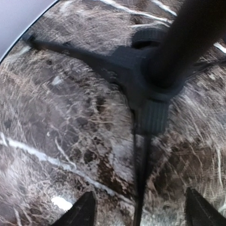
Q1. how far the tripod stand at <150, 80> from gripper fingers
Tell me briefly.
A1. My estimate: 7.3 cm.

